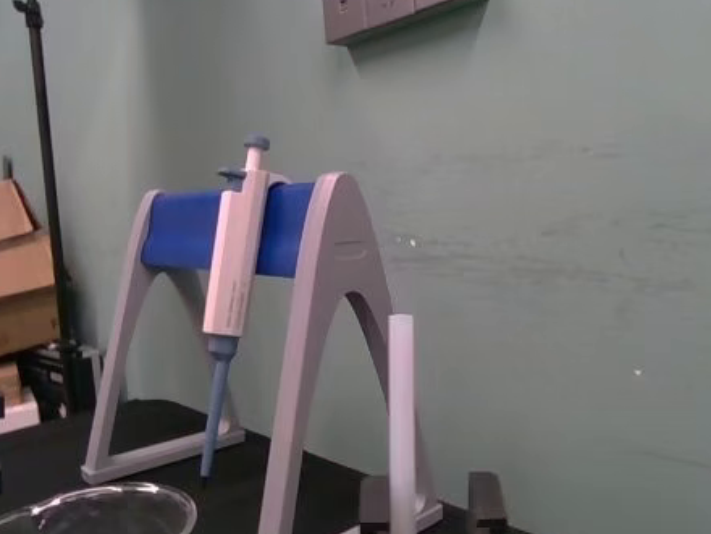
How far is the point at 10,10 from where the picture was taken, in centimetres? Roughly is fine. 209 cm
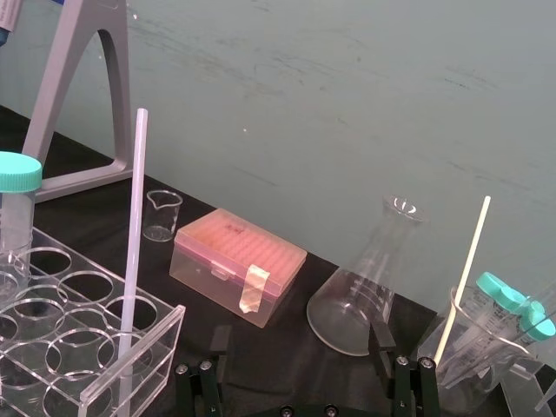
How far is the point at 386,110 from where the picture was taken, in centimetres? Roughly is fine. 63 cm
